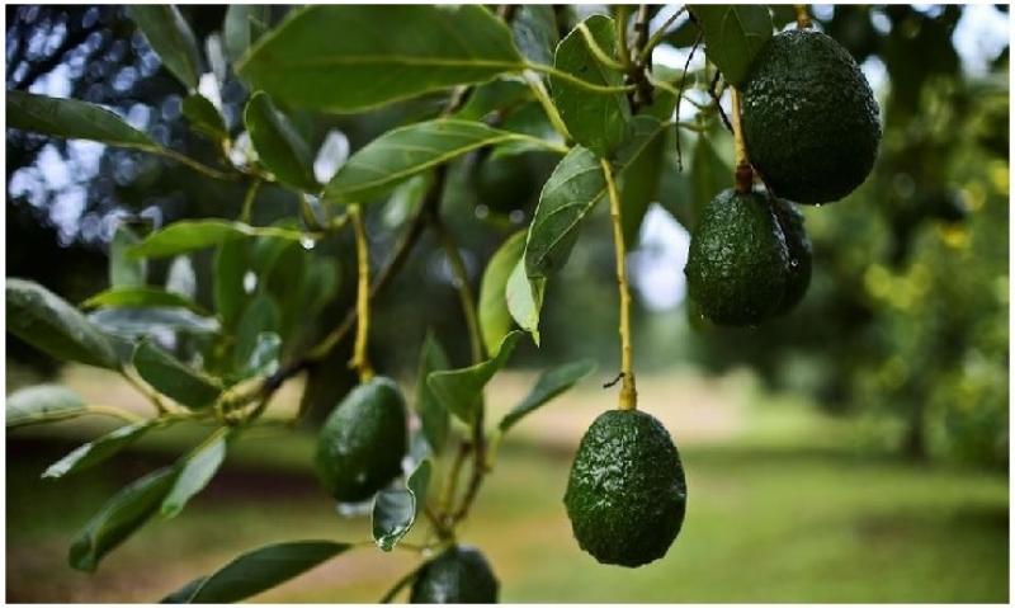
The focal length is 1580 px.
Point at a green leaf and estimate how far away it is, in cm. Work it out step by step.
Pixel: (409, 156)
Opposite edges: (325, 189), (525, 136)
Size in pixels = sqrt((525 - 325)^2 + (189 - 136)^2) = 207 px
Actual size: about 12.6 cm
Depth = focal length * actual size / size in pixels = 1580 * 12.6 / 207 = 96.2 cm
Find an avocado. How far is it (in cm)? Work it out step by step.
Pixel: (808, 118)
Opposite edges: (791, 31), (826, 202)
Size in pixels = sqrt((826 - 791)^2 + (202 - 31)^2) = 175 px
Actual size: about 9.6 cm
Depth = focal length * actual size / size in pixels = 1580 * 9.6 / 175 = 86.7 cm
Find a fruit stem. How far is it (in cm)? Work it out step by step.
Pixel: (626, 295)
Opposite edges: (605, 160), (631, 409)
Size in pixels = sqrt((631 - 605)^2 + (409 - 160)^2) = 250 px
Actual size: about 14.7 cm
Depth = focal length * actual size / size in pixels = 1580 * 14.7 / 250 = 92.9 cm
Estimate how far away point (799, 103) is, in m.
0.848
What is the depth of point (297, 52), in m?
0.741
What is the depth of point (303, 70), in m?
0.749
